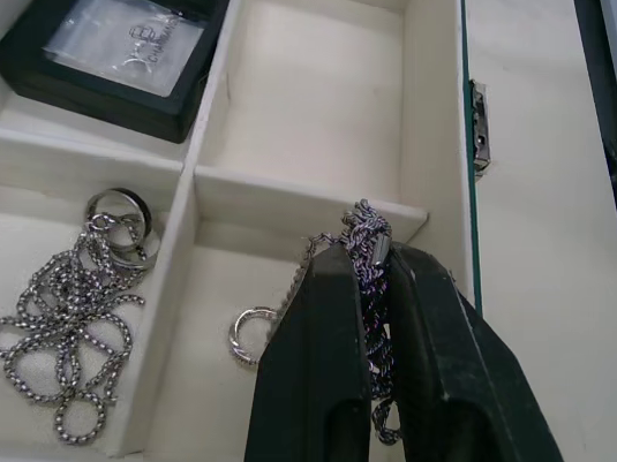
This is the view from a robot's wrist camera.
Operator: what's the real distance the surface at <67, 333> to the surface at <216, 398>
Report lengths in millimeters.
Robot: Around 51 mm.
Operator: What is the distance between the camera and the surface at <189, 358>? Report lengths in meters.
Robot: Estimated at 0.156 m.
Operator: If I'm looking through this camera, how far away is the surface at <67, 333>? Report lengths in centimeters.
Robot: Maybe 14.5 cm.
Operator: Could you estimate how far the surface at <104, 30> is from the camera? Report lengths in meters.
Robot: Roughly 0.188 m.
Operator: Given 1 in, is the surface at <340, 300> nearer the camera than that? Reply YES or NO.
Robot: NO
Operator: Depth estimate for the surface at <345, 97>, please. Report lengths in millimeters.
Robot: Approximately 204 mm.
